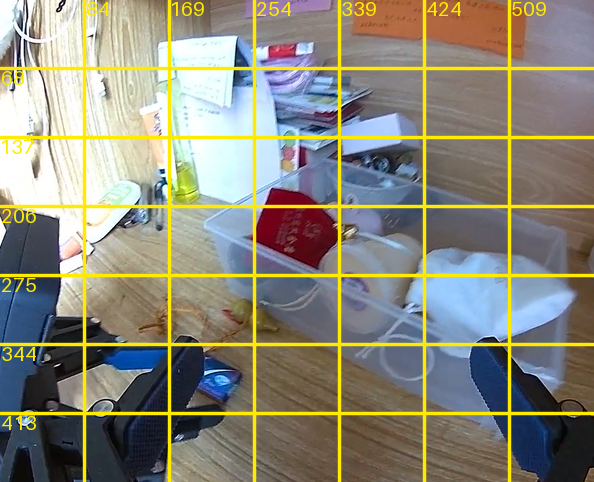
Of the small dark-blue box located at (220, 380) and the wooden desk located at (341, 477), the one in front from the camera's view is the wooden desk.
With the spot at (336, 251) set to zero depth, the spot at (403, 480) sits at -8.4 cm.
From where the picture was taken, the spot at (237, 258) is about 23.5 cm away.
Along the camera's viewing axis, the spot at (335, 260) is 22.5 cm out.
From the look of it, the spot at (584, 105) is 21.4 cm from the camera.
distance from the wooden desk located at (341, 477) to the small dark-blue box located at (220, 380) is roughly 10.2 cm
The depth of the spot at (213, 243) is 34.8 cm.
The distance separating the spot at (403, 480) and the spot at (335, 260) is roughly 15.6 cm.
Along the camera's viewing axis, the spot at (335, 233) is 25.4 cm out.
